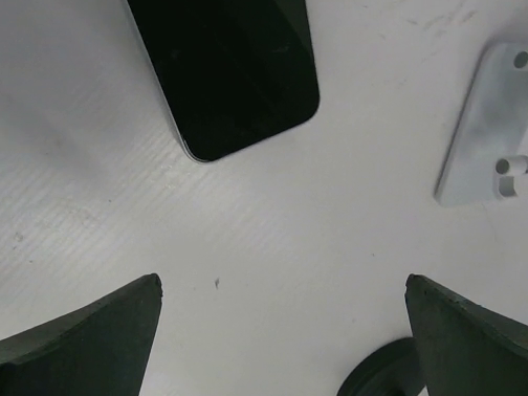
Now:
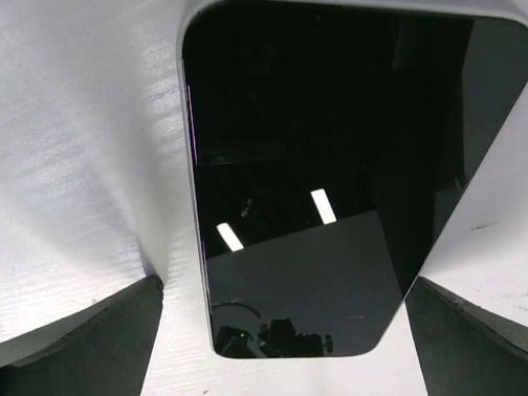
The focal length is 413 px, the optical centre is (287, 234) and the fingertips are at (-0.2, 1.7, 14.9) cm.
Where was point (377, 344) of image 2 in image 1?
[319, 92]
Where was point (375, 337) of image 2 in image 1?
[312, 79]
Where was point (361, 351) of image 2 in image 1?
[311, 109]
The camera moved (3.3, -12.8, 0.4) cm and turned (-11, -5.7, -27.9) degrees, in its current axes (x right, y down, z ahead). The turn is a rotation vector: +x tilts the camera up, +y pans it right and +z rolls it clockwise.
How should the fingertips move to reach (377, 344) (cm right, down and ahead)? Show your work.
In image 1: (319, 92)
Lens distortion: small
Corrected for the turn = (319, 92) rotated by (11, 5.7, 27.9) degrees = (454, 42)
Parallax in y = 42 - 344 = -302 px
Pixels from centre = 42 - 234 = -192 px
Depth = (focal length * move down - pixels from centre * move ahead) / parallax = (413 * (-12.8) - (-192) * 0.4) / (-302) = (-5286.4 - (-76.8)) / (-302) = -5209.6 / (-302) = 17.3 cm
Right of the camera = (x - centre x) * depth / focal length = (377 - 287) * 17.3 / 413 = 3.8 cm
Down from the camera = (y - centre y) * depth / focal length = (344 - 234) * 17.3 / 413 = 4.6 cm
Offset = (right, down, depth) - fingertips = (3.8, 4.6, 17.3) - (-0.2, 1.7, 14.9) = (4.0, 2.9, 2.4) cm
Between the fingers? no
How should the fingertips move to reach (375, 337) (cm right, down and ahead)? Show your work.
In image 1: (312, 79)
Lens distortion: small
Corrected for the turn = (312, 79) rotated by (11, 5.7, 27.9) degrees = (455, 24)
Parallax in y = 24 - 337 = -313 px
Pixels from centre = 24 - 234 = -210 px
Depth = (focal length * move down - pixels from centre * move ahead) / parallax = (413 * (-12.8) - (-210) * 0.4) / (-313) = (-5286.4 - (-84)) / (-313) = -5202.4 / (-313) = 16.6 cm
Right of the camera = (x - centre x) * depth / focal length = (375 - 287) * 16.6 / 413 = 3.5 cm
Down from the camera = (y - centre y) * depth / focal length = (337 - 234) * 16.6 / 413 = 4.1 cm
Offset = (right, down, depth) - fingertips = (3.5, 4.1, 16.6) - (-0.2, 1.7, 14.9) = (3.7, 2.4, 1.7) cm
Between the fingers? no
